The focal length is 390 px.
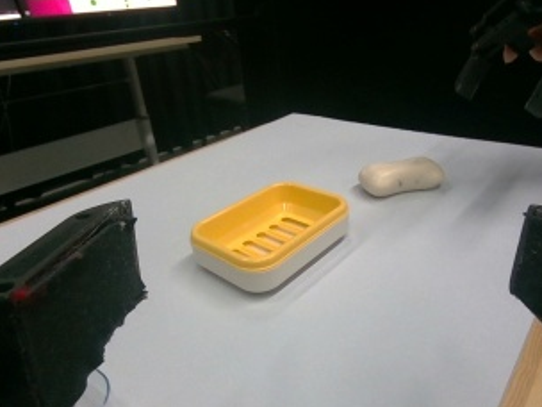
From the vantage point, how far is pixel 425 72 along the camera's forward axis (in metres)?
0.82

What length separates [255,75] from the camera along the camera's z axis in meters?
1.46

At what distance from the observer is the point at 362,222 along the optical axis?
0.39 metres

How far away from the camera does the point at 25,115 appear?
2045mm

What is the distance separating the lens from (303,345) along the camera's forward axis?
0.26 m

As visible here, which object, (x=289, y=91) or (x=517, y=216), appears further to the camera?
(x=289, y=91)

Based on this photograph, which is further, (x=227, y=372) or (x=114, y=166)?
(x=114, y=166)

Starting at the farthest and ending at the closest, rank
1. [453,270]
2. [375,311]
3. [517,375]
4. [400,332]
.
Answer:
[453,270], [375,311], [400,332], [517,375]

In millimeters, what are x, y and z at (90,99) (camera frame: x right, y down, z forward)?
(-1014, -587, 2216)

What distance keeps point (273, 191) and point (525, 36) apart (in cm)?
28.3

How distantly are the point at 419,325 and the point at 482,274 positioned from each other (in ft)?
0.27

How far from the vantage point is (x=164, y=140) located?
8.522ft

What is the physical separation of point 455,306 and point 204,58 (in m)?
2.60

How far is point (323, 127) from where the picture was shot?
0.69m

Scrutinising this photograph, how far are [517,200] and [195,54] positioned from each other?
2473 millimetres

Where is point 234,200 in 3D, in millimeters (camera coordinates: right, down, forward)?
(-43, -3, 462)

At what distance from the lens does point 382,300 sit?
285 mm

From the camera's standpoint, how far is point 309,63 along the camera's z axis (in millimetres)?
1147

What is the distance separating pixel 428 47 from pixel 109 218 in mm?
864

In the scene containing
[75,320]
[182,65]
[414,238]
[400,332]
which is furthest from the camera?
[182,65]

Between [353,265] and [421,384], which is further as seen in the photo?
[353,265]

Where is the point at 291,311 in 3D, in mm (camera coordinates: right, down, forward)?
(15, 80, 285)
